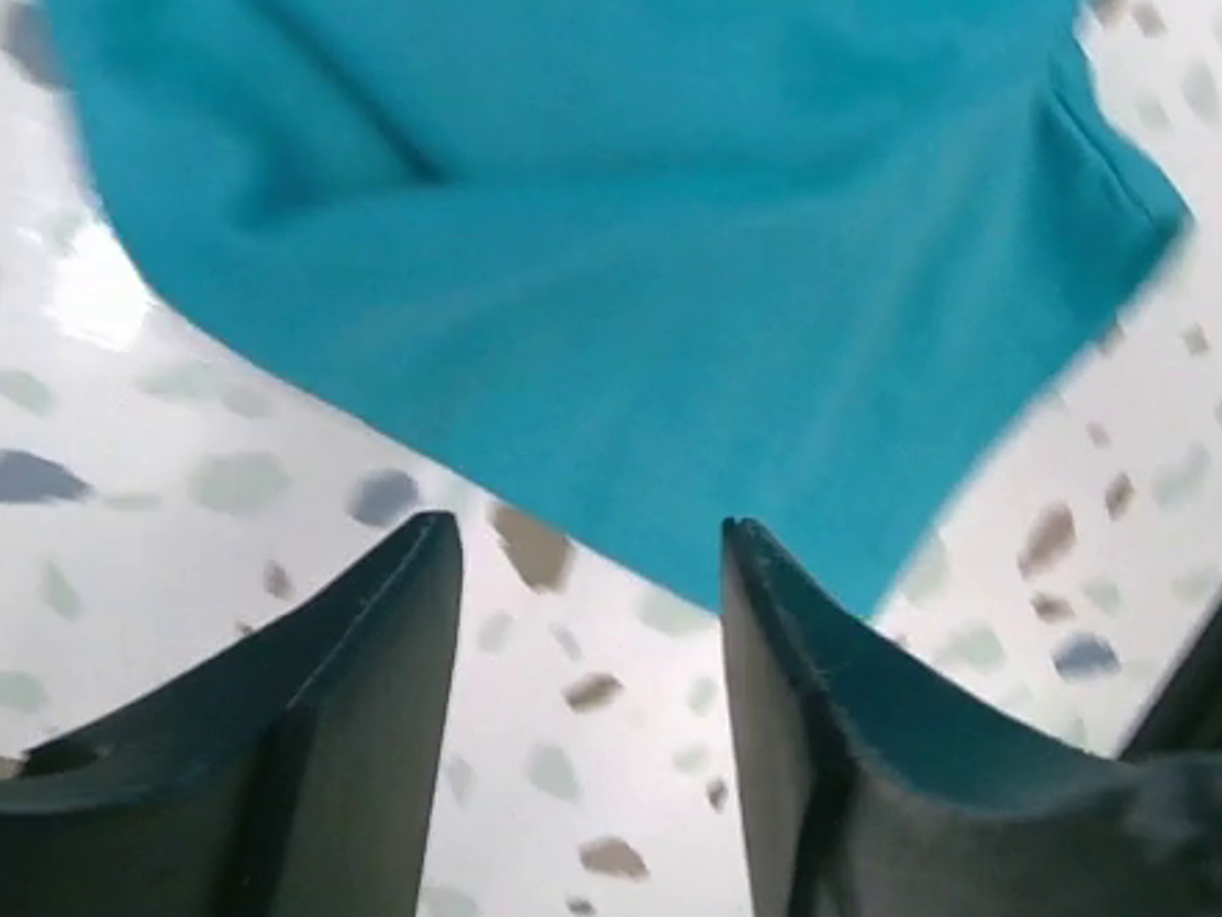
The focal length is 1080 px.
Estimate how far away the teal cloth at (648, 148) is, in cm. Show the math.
Actual size ≈ 21.5 cm
Edges: (87, 148), (1131, 148)
Size in pixels = 1131 - 87 = 1044 px
Distance from the camera = focal length · actual size / size in pixels = 1080 · 21.5 / 1044 = 22.2 cm
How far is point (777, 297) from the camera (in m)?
0.24
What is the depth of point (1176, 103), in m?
0.26
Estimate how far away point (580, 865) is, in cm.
29.2
